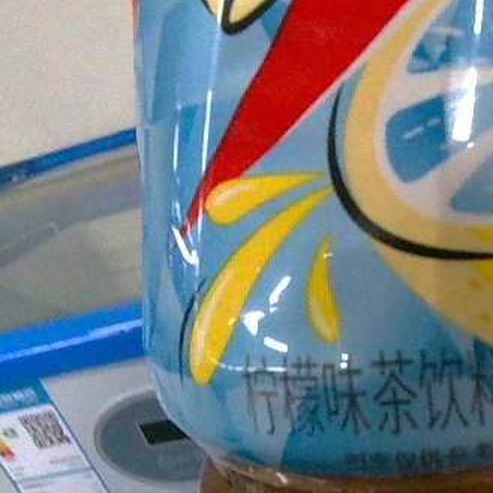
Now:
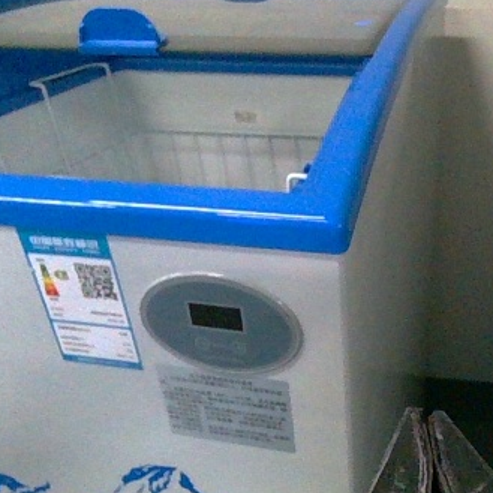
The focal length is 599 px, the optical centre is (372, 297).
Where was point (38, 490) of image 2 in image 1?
out of view
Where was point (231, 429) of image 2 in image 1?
out of view
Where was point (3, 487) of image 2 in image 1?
out of view
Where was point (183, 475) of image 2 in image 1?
out of view
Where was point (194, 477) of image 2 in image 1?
out of view
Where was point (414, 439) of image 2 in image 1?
on the gripper
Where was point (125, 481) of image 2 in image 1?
out of view
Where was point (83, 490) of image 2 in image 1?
out of view
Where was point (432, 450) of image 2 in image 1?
on the gripper
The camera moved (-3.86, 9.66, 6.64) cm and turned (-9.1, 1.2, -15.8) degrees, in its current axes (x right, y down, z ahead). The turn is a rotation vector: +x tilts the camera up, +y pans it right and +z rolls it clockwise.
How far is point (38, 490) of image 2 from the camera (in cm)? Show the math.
In image 1: out of view, so can't triangulate
Estimated depth ≈ 52.8 cm
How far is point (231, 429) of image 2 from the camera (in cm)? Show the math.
In image 1: out of view, so can't triangulate
Estimated depth ≈ 43.3 cm
